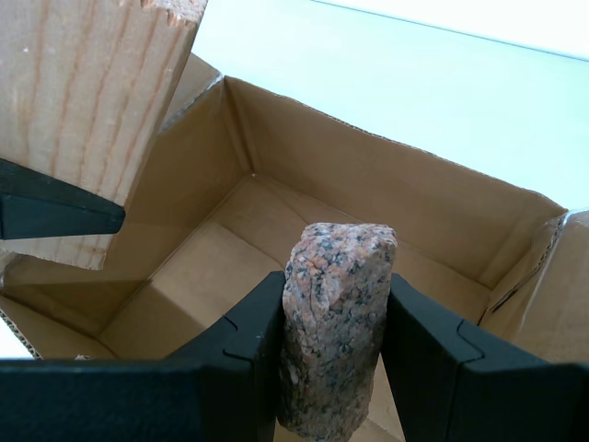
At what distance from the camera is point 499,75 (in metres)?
0.39

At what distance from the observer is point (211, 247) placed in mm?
300

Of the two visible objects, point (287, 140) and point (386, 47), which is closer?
point (287, 140)

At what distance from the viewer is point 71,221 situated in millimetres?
109

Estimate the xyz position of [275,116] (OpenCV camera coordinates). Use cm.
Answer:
(-1.8, -8.0, 26.2)

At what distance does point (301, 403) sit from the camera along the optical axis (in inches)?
3.33

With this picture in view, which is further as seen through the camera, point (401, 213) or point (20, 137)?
point (401, 213)

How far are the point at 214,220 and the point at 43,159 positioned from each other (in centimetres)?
21.6

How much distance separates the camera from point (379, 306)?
0.283 feet

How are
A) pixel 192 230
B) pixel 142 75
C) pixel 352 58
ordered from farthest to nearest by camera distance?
pixel 352 58 → pixel 192 230 → pixel 142 75

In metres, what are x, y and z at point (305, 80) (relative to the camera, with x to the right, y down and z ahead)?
(0.006, -0.170, 0.418)

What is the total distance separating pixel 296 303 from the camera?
8.1 cm

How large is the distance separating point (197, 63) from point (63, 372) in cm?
25.8

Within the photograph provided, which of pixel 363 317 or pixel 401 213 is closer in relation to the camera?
pixel 363 317

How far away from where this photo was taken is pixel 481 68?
396 mm

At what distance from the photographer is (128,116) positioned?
8.9cm

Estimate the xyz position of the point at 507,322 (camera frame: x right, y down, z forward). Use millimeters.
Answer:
(104, 48, 179)

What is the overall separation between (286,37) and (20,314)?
42.8 cm

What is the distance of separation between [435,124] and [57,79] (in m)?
0.34

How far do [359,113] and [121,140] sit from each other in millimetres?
319

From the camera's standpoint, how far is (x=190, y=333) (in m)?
0.26

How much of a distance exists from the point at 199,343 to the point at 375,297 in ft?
0.14

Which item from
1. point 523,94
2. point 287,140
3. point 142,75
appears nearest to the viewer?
point 142,75
